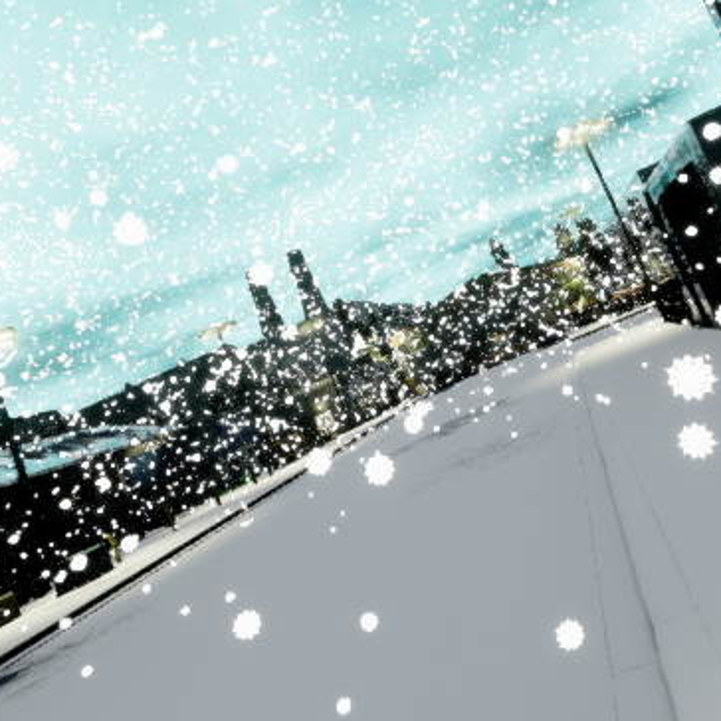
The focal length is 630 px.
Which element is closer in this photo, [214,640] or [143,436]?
[214,640]

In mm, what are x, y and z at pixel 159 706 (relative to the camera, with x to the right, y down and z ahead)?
(-2395, 4246, 9266)

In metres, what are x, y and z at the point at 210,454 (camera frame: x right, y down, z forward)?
(-10.73, 6.64, 52.02)

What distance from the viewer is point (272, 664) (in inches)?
343

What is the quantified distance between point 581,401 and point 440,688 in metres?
12.7

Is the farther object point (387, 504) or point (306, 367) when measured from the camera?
point (306, 367)

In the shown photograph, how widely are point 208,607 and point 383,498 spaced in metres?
4.87

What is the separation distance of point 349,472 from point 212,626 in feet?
48.5

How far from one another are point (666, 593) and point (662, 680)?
27.6 inches

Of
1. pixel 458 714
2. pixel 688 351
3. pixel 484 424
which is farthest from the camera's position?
pixel 484 424

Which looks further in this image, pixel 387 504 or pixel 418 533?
pixel 387 504

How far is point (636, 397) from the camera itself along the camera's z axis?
13.1 metres

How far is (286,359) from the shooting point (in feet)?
228

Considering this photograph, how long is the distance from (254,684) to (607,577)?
446 centimetres

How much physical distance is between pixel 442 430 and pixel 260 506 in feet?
28.3

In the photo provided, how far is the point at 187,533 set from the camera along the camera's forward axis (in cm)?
2852

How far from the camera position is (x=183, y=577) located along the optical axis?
19244 millimetres

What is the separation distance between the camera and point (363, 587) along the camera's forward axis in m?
10.0

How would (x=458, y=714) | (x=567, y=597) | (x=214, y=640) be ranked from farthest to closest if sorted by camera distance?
1. (x=214, y=640)
2. (x=567, y=597)
3. (x=458, y=714)

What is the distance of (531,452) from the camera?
45.7 ft

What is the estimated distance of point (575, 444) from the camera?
1269 cm

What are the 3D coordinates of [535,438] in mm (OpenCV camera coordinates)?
(4338, 1845, 15337)

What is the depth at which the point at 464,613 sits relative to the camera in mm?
7250
